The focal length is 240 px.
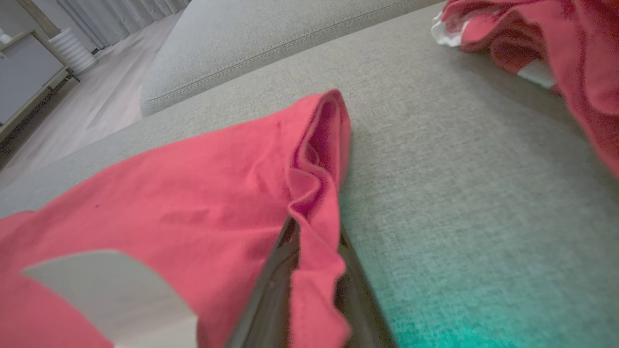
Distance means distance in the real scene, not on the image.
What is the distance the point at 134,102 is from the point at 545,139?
69.08 inches

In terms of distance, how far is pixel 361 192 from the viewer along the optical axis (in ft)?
0.340

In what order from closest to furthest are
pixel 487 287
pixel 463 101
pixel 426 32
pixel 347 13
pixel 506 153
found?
pixel 487 287
pixel 506 153
pixel 463 101
pixel 426 32
pixel 347 13

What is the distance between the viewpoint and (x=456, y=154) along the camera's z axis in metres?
0.102

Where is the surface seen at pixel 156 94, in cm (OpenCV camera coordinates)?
(-25.5, -16.4, 39.1)

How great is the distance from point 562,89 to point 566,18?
23 mm

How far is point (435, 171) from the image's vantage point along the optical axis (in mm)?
100

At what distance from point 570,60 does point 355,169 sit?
0.263 feet

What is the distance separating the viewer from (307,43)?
358 millimetres

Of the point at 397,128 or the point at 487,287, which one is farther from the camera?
the point at 397,128

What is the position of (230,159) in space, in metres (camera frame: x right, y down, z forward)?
(-0.044, -0.019, 0.133)

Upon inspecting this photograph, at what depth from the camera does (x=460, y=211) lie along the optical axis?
0.088m

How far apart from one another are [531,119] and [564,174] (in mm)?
31

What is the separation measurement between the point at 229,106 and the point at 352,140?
0.121 meters

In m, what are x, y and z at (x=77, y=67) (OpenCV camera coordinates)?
(-2.338, -1.266, 2.264)

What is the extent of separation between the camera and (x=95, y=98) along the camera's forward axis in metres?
1.657

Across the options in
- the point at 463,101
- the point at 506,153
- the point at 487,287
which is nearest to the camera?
the point at 487,287

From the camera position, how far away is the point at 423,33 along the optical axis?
0.182m

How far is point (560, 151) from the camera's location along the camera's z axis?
0.091 meters

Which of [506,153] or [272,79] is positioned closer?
[506,153]

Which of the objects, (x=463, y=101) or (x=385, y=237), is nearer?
(x=385, y=237)

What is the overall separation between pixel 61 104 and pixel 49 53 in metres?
0.500

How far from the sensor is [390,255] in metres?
0.085
